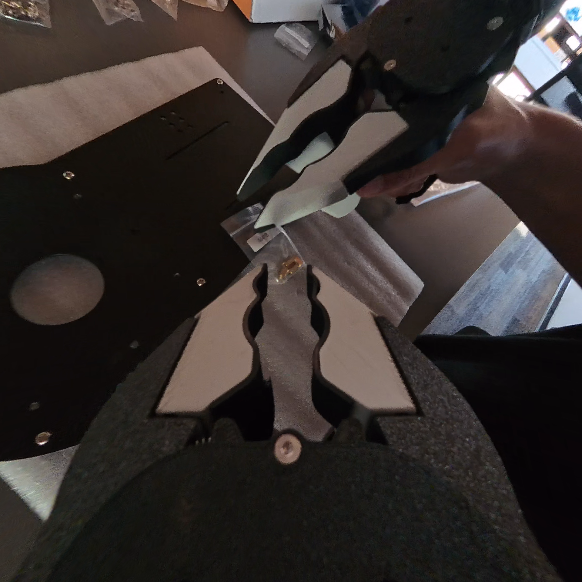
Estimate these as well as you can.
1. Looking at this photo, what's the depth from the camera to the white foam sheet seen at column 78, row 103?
Somewhere near 176 mm.
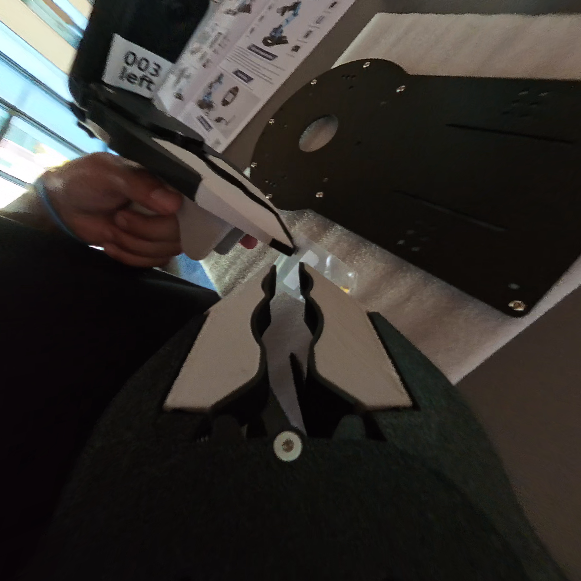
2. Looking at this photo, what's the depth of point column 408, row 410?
Somewhere near 63 mm.
